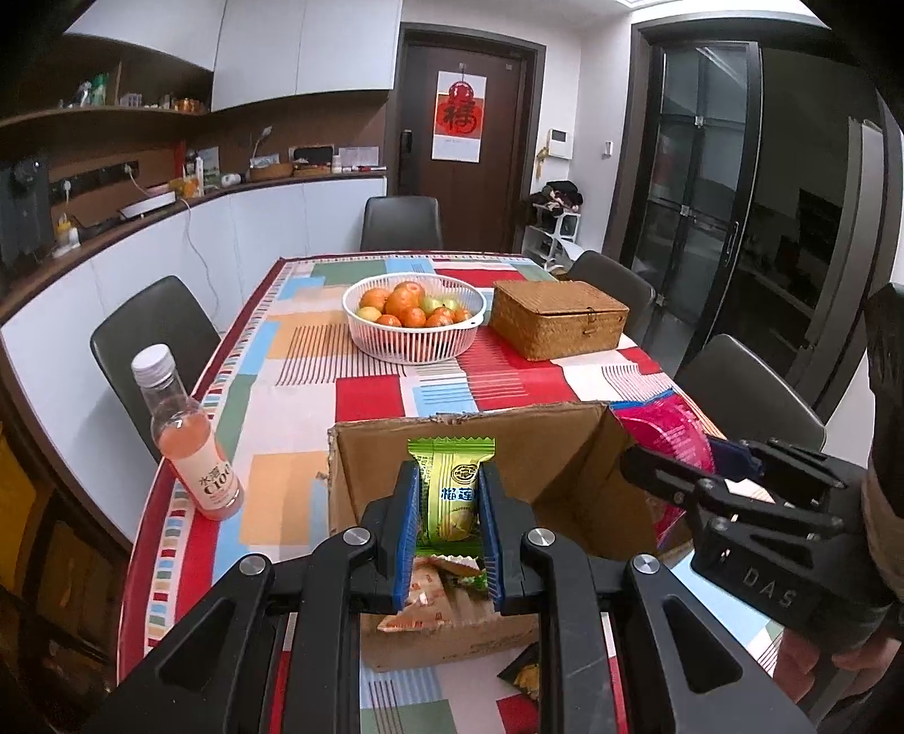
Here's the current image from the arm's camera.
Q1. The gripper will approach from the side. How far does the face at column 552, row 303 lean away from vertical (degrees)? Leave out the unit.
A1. 89

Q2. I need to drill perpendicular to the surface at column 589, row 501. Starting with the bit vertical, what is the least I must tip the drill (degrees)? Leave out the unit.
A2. 87

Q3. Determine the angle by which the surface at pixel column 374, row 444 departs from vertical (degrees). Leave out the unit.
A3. 3

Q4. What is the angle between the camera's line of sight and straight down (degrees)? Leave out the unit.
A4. 56

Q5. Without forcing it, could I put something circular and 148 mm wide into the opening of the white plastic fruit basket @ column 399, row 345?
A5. yes

